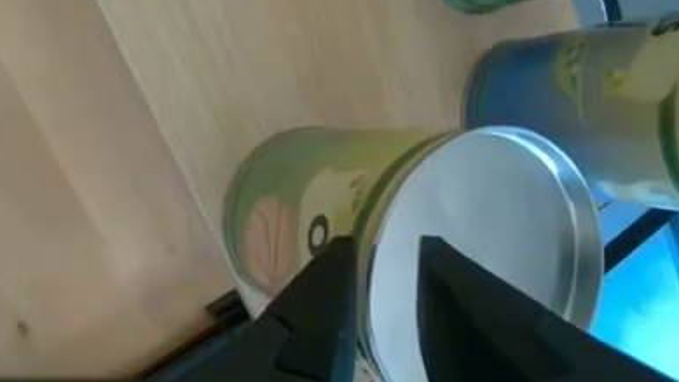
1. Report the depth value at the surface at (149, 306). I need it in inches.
around 13in
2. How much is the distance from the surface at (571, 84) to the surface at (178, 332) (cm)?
around 26cm
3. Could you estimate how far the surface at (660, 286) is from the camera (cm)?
around 196cm
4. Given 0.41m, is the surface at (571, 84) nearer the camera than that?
yes
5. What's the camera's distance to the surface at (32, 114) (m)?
around 0.29m
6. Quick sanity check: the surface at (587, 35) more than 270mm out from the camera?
no
